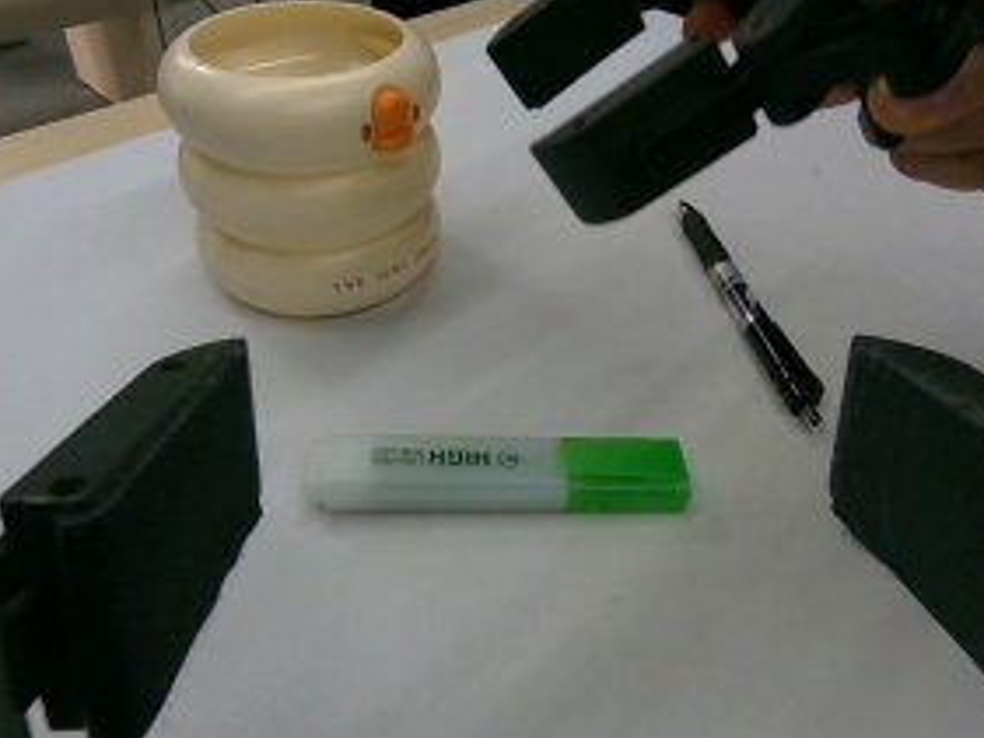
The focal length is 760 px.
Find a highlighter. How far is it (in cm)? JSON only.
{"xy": [576, 473], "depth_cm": 23.5}
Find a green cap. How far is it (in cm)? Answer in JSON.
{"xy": [625, 473], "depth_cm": 23.7}
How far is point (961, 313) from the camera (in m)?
0.33
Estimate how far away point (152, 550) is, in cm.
7.1
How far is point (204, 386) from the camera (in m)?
0.08
